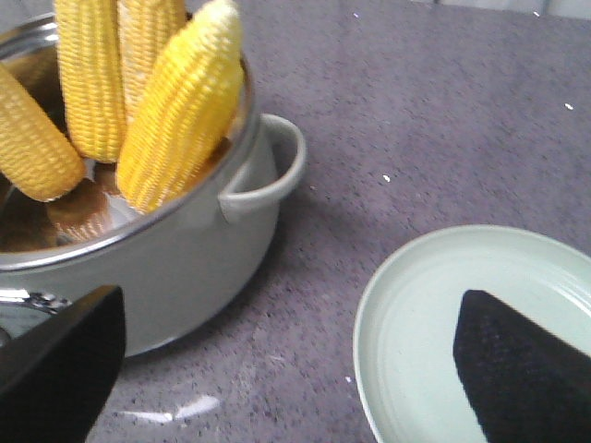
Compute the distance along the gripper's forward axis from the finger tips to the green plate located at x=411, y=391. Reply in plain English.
The forward distance from the fingertips along the tool axis to the green plate located at x=411, y=391 is 0.128 meters.

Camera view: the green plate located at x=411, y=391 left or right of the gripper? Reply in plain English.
Horizontally, the green plate located at x=411, y=391 is offset from the gripper to the right.

